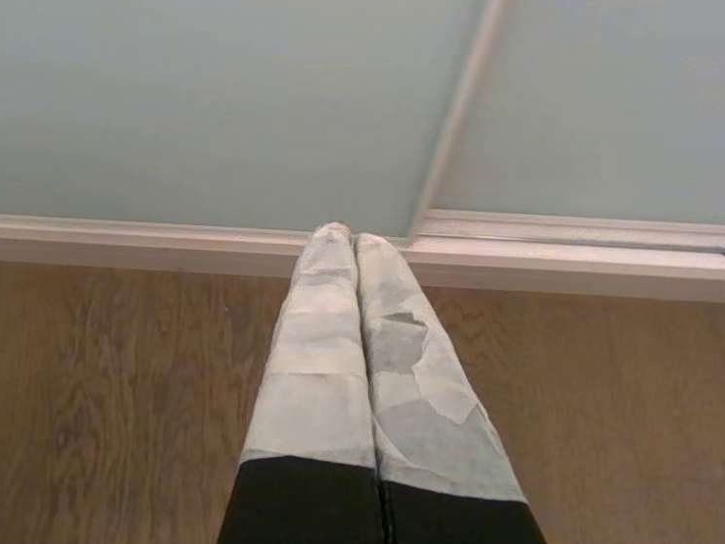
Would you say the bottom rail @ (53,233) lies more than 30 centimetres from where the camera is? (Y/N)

Y

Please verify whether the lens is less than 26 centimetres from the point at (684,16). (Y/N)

N

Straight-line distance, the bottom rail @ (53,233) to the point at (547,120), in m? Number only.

0.572

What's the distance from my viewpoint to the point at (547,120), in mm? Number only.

591

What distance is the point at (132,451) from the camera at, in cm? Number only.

68.1

